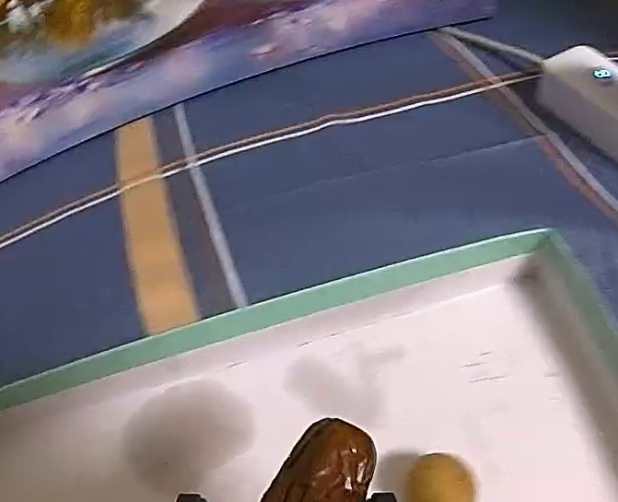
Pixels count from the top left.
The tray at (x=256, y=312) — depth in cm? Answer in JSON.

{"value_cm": 22.5}

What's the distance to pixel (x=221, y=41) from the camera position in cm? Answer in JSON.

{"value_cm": 36.0}

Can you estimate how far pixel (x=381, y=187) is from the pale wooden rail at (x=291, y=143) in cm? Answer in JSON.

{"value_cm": null}

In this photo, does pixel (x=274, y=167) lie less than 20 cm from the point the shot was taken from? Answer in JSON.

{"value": false}

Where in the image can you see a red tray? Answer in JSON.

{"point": null}

